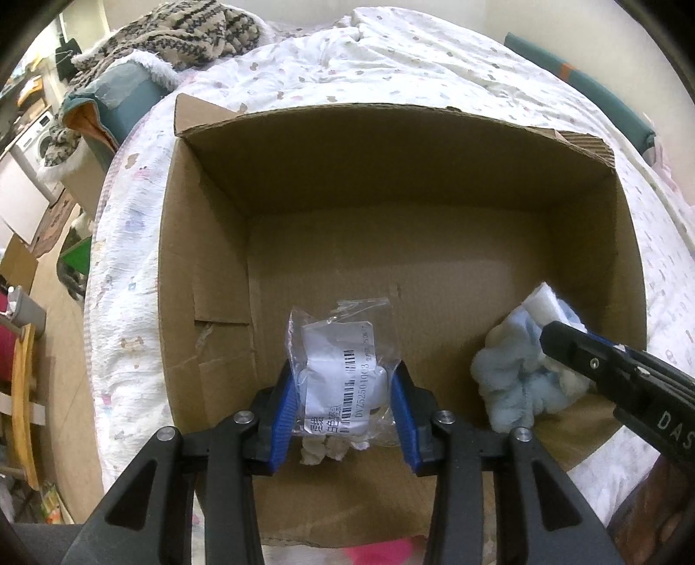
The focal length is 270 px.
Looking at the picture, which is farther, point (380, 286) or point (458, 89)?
point (458, 89)

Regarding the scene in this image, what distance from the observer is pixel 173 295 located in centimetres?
8.7

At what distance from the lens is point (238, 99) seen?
13.16 inches

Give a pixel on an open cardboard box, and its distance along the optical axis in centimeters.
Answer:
(209, 244), 12.1 centimeters

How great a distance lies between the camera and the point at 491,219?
0.645ft

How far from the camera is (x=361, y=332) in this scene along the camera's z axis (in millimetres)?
111

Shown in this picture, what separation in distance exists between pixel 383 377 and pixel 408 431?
0.113 ft

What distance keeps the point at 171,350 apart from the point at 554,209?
299mm

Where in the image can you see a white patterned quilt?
(435, 70)

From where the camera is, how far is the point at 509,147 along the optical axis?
11.1 cm

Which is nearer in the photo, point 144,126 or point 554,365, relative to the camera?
point 554,365

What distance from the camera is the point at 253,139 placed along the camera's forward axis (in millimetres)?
101

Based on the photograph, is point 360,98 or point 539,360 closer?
point 539,360

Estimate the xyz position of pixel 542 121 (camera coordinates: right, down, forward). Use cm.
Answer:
(49.2, -43.3, 41.7)

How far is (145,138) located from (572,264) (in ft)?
1.702

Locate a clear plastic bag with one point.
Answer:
[339,370]

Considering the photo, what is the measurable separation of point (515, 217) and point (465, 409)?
0.559ft

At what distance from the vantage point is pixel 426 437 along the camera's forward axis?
0.070 meters

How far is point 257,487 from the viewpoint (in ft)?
0.467

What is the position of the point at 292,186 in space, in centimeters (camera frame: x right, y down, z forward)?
(-3.1, -6.6, 15.1)
